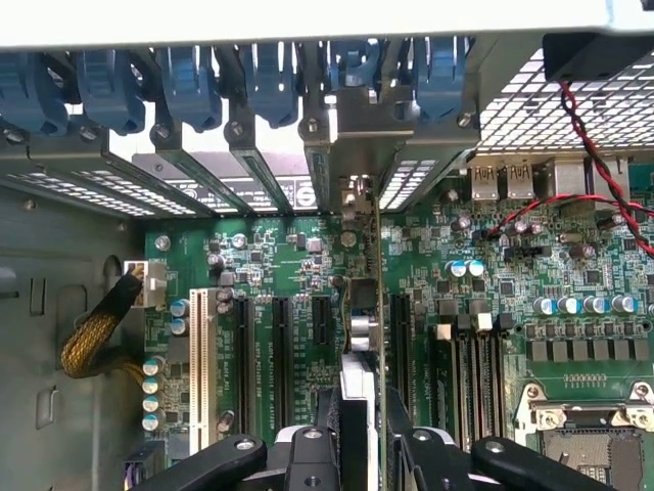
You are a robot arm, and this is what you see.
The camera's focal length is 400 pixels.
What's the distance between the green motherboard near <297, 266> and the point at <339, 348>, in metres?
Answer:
0.049
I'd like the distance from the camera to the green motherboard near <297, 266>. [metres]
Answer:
0.216
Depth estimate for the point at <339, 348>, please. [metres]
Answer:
0.212
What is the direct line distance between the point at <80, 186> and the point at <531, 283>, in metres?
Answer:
0.212
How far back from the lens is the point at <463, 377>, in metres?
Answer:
0.204
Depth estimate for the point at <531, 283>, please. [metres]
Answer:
0.212
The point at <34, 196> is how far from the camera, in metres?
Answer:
0.148
